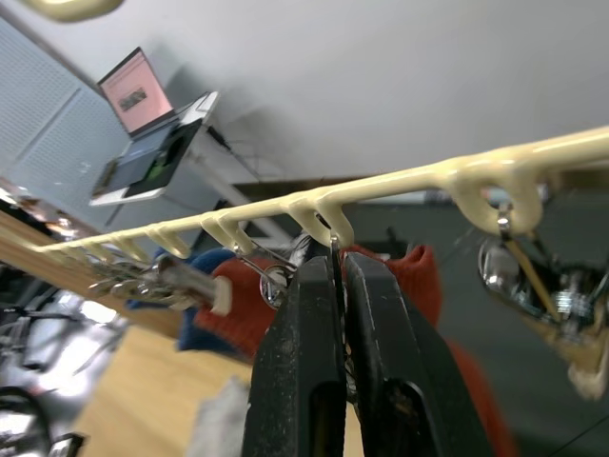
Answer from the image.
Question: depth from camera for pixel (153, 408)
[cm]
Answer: 49.2 cm

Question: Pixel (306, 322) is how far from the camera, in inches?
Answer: 2.7 in

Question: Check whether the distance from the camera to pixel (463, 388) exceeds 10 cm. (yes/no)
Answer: No

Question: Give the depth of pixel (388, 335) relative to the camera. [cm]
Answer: 6.5 cm

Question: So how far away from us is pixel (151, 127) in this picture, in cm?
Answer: 127.1 cm

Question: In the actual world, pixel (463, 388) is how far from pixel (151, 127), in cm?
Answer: 138.0 cm

